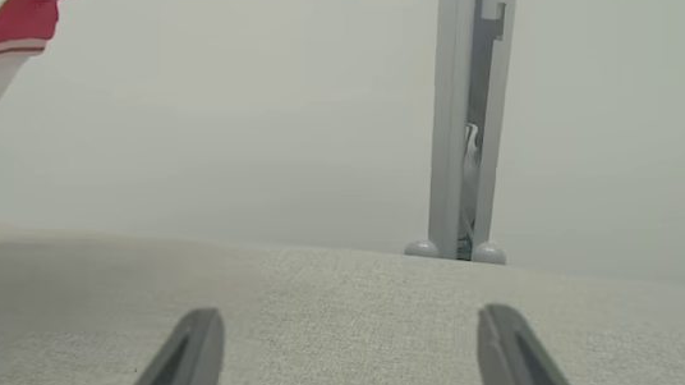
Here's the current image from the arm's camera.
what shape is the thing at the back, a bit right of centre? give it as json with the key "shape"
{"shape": "long and narrow"}

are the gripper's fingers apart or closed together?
apart

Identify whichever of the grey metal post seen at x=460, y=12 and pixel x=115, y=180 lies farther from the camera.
Pixel x=115, y=180

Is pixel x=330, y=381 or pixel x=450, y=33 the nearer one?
Pixel x=330, y=381

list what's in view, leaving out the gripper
grey post, pale wall, textured light surface, part of something red and white

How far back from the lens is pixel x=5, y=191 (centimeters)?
Approximately 91.3 cm

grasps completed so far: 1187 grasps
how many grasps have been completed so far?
1187 grasps

